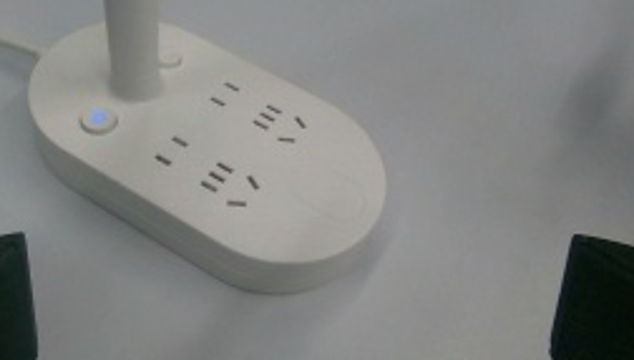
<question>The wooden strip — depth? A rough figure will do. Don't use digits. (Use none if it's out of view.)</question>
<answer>none</answer>
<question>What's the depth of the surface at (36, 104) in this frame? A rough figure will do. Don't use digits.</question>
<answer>nine inches</answer>
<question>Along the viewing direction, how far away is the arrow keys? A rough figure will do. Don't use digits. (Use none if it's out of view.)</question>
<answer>none</answer>
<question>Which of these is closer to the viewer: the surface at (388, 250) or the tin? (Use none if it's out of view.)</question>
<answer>none</answer>
